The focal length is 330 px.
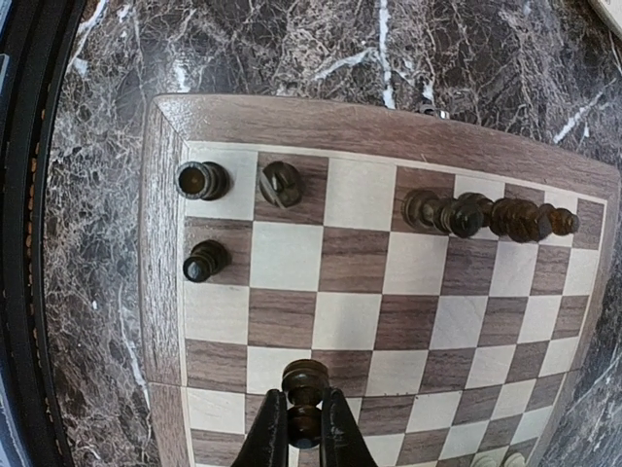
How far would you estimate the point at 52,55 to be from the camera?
0.491 feet

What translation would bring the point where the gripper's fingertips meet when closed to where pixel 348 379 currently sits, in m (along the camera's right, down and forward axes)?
(0.023, 0.022, 0.063)

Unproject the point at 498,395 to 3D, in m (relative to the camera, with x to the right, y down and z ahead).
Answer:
(0.122, 0.100, 0.166)

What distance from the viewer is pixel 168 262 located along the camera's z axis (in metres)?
0.143

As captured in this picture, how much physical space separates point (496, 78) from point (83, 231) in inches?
10.49

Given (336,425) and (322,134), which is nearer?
(336,425)

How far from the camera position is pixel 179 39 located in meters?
0.156

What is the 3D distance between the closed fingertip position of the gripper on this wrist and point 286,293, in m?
0.061

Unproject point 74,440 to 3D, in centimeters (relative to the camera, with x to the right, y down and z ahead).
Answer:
(-17.6, 15.9, 18.1)

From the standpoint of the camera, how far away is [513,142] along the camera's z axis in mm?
144

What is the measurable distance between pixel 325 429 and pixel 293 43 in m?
0.175

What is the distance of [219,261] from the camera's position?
0.137 meters

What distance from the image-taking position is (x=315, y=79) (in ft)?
0.538

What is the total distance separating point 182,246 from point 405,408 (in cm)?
14.5

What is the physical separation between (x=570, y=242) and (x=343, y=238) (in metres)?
0.142

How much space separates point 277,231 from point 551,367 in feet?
0.655

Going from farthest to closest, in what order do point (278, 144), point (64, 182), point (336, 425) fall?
point (64, 182), point (278, 144), point (336, 425)

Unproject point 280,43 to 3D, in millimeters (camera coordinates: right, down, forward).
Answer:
(-12, -103, 160)

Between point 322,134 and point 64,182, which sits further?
point 64,182

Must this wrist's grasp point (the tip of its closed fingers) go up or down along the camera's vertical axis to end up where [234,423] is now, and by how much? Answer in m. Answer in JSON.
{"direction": "down", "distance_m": 0.050}

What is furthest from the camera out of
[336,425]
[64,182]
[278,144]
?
[64,182]

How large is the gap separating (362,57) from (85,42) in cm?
16.8

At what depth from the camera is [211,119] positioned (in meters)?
0.135

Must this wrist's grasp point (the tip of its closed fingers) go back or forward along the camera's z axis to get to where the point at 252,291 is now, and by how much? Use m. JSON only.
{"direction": "forward", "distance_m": 0.054}

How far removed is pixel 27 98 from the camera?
15.1 cm

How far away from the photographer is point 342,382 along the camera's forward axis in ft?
0.514
